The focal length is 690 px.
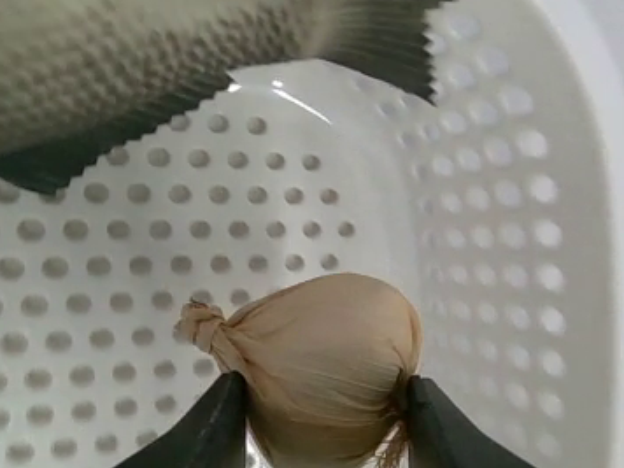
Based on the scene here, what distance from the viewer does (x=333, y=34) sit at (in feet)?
0.562

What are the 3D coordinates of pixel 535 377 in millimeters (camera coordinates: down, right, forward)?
(40, 63, 186)

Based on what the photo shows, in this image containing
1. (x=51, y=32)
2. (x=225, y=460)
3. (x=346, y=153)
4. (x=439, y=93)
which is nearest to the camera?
(x=225, y=460)

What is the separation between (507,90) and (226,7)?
0.070 metres

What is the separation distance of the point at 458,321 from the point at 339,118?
7.6 centimetres

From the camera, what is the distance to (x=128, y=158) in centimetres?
20.7

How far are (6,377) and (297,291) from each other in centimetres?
10.3

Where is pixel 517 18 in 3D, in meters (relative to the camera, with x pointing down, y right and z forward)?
(-0.049, 0.047, 0.159)

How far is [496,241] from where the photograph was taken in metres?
0.194

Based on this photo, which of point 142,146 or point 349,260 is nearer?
point 142,146

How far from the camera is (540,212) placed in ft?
0.582

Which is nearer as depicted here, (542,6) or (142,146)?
(542,6)

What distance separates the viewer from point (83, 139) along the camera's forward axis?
181 millimetres

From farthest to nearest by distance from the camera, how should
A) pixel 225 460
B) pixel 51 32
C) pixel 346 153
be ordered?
pixel 346 153 > pixel 51 32 > pixel 225 460

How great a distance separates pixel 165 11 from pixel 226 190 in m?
0.074

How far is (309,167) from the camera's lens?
22.4 cm

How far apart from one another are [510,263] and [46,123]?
12.4 centimetres

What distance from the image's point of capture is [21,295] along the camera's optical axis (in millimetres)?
198

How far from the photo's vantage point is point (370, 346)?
138 millimetres

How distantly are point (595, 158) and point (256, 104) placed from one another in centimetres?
10.3

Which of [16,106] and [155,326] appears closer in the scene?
[16,106]

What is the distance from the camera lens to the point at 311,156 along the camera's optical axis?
0.224m

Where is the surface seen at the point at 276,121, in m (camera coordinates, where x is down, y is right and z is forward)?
(-0.035, -0.011, 0.220)
